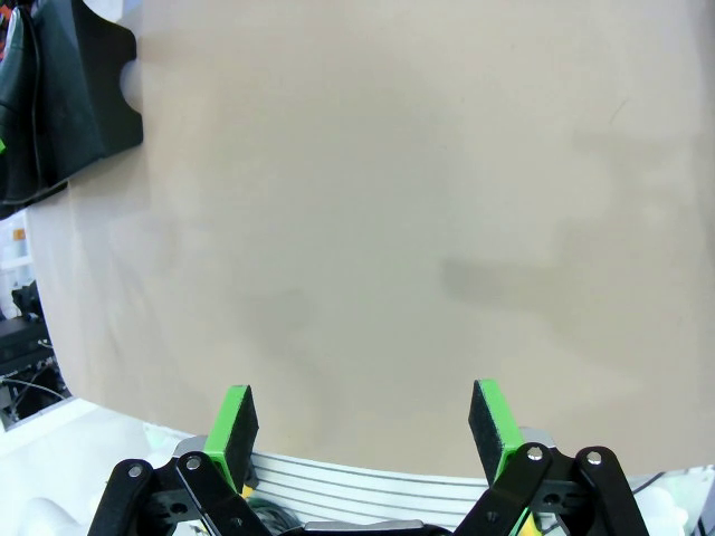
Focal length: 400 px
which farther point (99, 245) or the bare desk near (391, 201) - Point (99, 245).
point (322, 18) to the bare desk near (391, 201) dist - 18.1 cm.
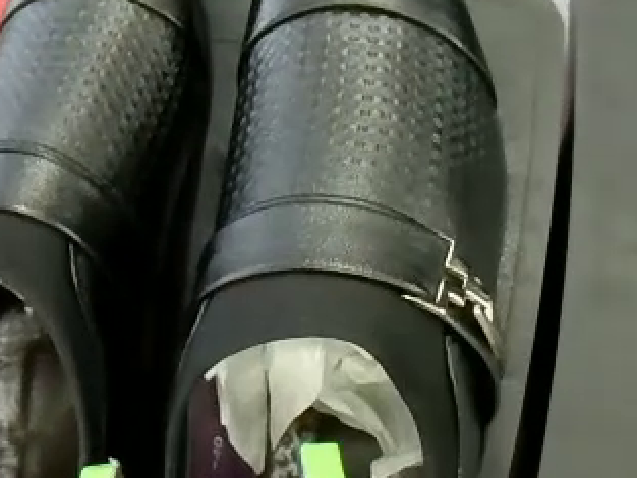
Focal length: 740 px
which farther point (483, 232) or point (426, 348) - Point (483, 232).
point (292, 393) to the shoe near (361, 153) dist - 6.6 cm.
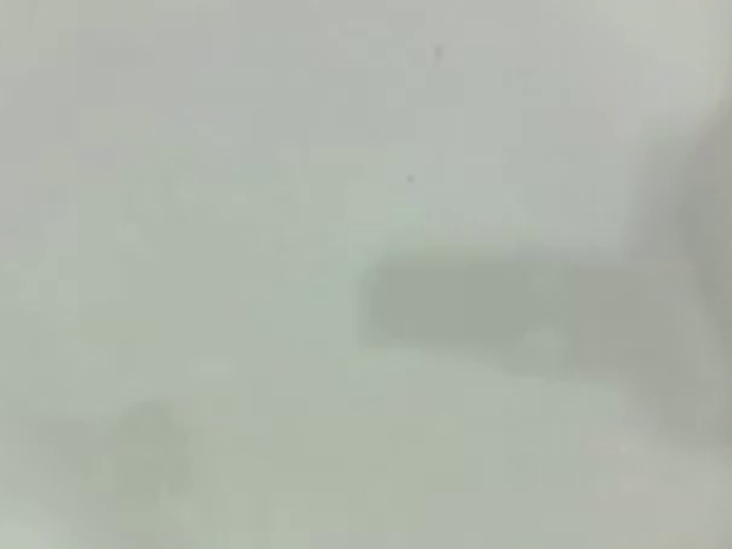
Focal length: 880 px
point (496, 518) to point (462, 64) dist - 14.9 cm.
